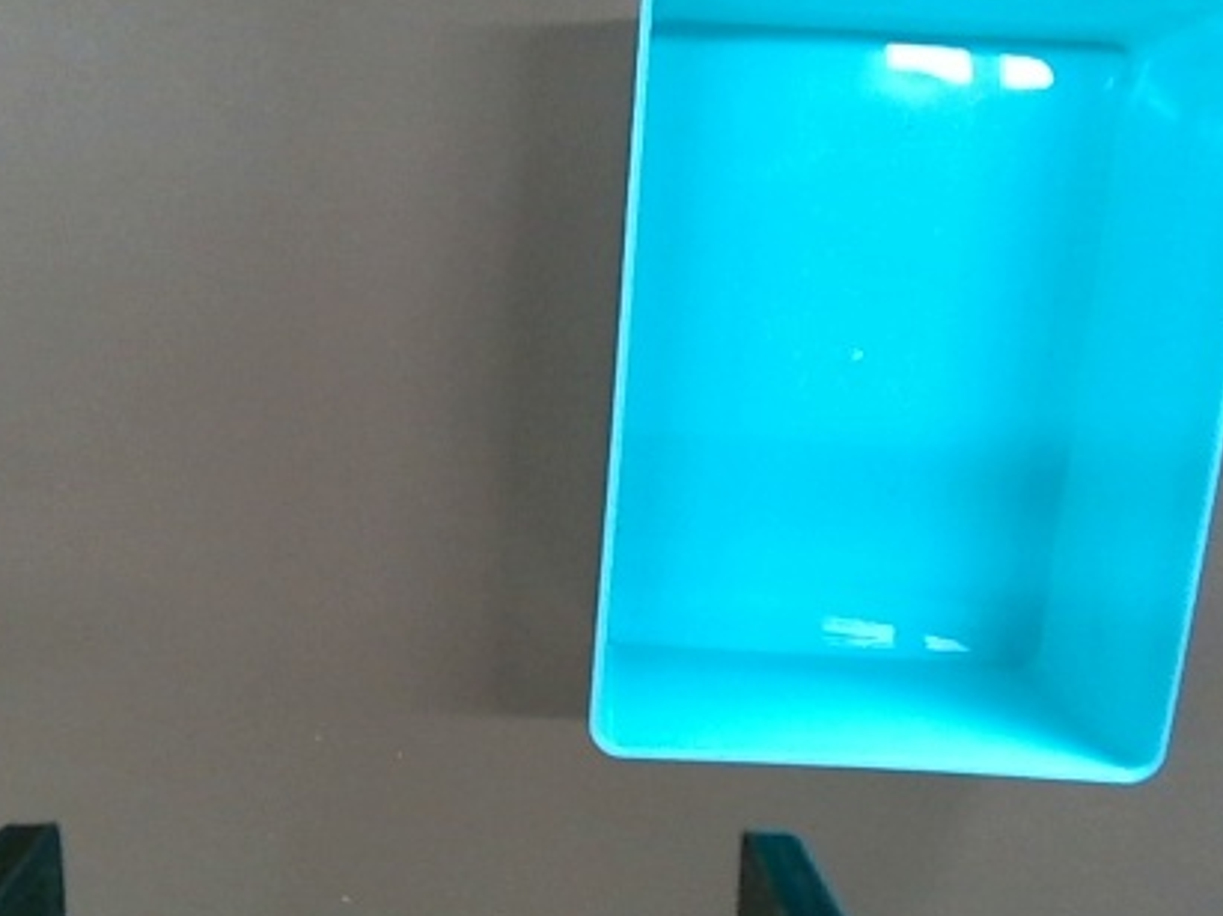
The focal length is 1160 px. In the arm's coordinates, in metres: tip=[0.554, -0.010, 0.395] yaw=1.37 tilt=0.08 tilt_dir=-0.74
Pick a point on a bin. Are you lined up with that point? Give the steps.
Bin: at (929, 361)
Going straight down, the gripper lands at: (490, 413)
Gap right in the image ≈ 0.208 m
Gap up in the image ≈ 0.023 m
Image right, in the arm's axes = (cos(yaw), sin(yaw)) = (cos(1.37), sin(1.37)) = (0.199, 0.980)
Image up, in the arm's axes = (-sin(yaw), cos(yaw)) = (-0.980, 0.199)
Move = gap right × image right + gap up × image up = 0.208 × (0.199, 0.980) + 0.023 × (-0.980, 0.199) = (0.019, 0.208) m
New position = tip + move = (0.554, -0.010) + (0.019, 0.208) = (0.573, 0.198) m
Distance to move = √(0.019² + 0.208²) = 0.209 m
Lined up (within 0.02 m)? 0.209 ≥ 0.02, so no
